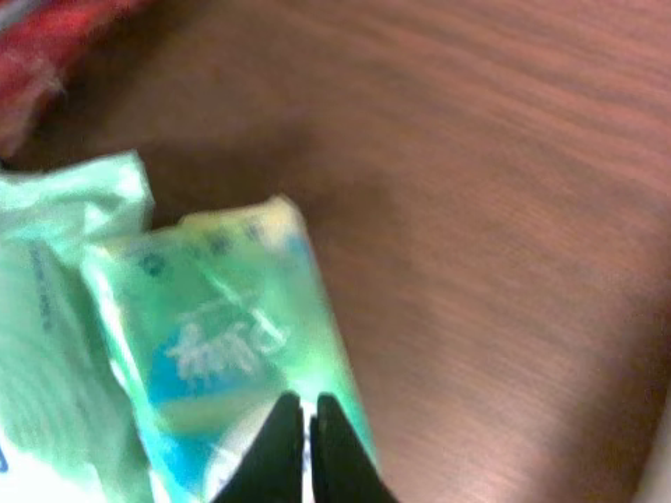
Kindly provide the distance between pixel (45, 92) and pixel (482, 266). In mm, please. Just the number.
133
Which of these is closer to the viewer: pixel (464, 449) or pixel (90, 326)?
pixel (90, 326)
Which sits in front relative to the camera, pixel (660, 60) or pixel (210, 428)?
pixel (210, 428)
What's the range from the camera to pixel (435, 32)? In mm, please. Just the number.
126
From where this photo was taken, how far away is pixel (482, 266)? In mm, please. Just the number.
127
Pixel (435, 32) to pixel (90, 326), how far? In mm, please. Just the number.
115
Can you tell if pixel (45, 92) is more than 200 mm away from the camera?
no
